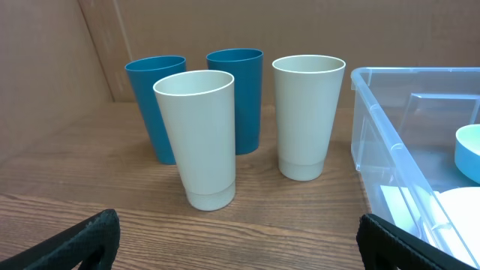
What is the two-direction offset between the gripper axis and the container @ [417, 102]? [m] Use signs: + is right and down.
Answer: [0.274, 0.046]
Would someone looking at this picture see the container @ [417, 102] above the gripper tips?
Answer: yes
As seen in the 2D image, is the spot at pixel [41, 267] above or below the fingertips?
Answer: below
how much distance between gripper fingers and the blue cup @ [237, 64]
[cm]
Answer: 28.6
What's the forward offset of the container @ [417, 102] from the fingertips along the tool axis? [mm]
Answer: 290
